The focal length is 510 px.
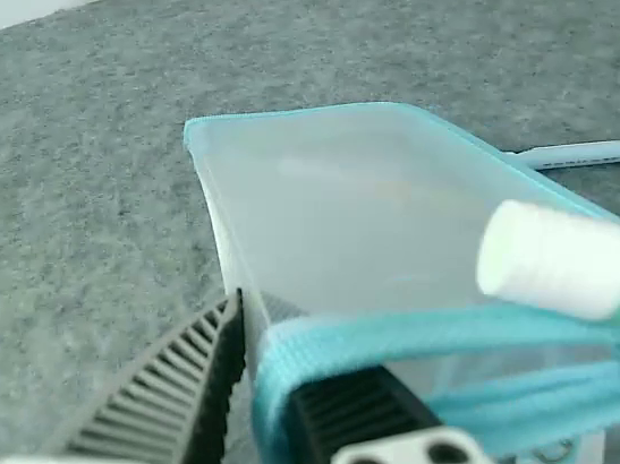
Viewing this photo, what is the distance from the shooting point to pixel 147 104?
12.33 inches

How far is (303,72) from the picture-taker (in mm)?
325

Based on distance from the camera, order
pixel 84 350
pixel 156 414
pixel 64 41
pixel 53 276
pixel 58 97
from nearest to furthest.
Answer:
pixel 156 414 < pixel 84 350 < pixel 53 276 < pixel 58 97 < pixel 64 41

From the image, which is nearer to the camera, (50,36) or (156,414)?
(156,414)

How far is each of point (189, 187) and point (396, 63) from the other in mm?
155

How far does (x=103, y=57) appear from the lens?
0.342 m

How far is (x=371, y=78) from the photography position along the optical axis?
1.045ft

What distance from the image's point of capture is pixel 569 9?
344 mm

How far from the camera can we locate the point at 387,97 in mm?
308

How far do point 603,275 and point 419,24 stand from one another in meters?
0.287

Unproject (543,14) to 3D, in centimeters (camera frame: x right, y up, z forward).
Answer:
(15.6, 14.6, 34.3)

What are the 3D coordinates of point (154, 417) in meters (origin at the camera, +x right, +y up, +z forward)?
(-0.026, -0.031, 0.086)

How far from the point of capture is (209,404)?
3.64 inches

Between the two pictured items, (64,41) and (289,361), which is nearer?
(289,361)

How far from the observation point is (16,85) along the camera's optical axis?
0.329 m

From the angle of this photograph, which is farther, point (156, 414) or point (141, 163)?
point (141, 163)

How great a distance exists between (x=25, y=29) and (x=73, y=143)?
0.448ft

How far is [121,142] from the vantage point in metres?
0.294

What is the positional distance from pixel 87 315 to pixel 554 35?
0.321 m

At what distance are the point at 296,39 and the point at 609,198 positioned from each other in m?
0.214

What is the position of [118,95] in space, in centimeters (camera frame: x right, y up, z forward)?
(-12.0, 8.6, 31.8)

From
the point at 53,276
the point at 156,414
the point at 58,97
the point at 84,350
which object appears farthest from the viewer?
the point at 58,97

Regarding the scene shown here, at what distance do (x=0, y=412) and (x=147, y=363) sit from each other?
0.150m
